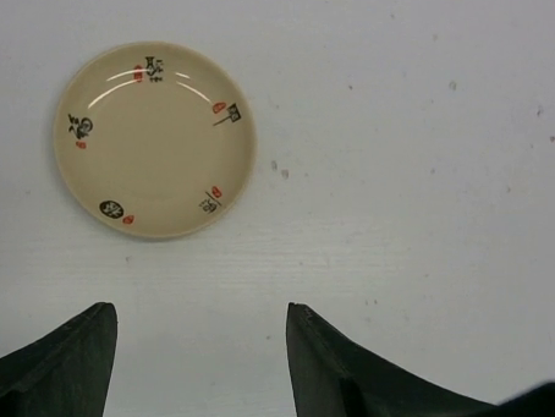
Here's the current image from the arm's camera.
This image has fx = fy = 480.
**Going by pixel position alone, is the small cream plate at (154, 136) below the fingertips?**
No

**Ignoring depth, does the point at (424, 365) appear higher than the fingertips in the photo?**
No

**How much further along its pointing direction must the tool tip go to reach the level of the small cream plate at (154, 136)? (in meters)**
0.221 meters

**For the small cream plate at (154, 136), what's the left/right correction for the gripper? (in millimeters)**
Left: 42 millimeters

